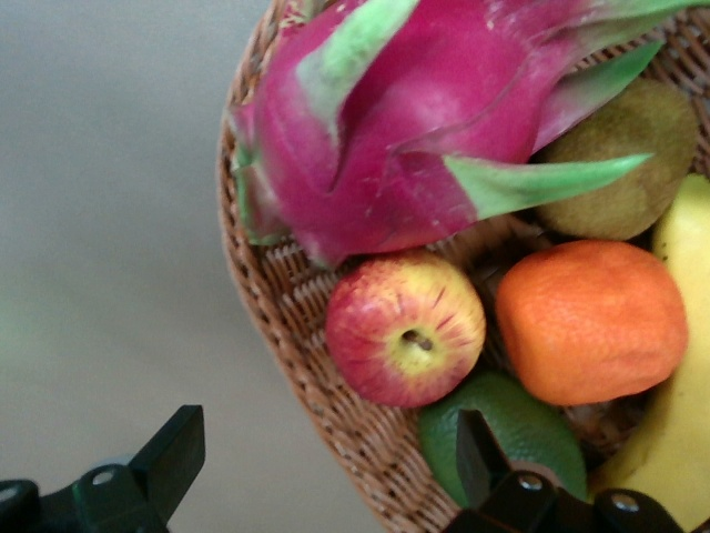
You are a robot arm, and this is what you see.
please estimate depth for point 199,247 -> 27.1cm
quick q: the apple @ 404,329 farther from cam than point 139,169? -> no
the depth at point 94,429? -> 31.4cm
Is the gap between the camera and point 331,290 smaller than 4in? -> no
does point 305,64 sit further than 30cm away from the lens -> no
